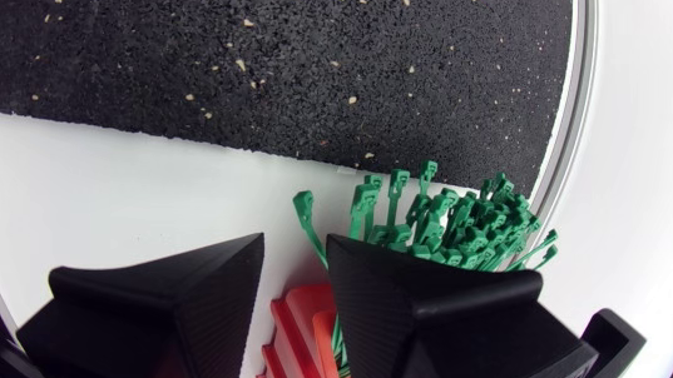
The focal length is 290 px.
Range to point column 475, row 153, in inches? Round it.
Approximately 9 in.
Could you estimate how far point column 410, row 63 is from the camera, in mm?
That's 160 mm.
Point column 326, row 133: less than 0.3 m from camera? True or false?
true
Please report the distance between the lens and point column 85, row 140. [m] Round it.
Its depth is about 0.10 m.
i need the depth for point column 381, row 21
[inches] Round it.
6 in.
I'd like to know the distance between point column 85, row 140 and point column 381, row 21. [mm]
Around 175 mm.
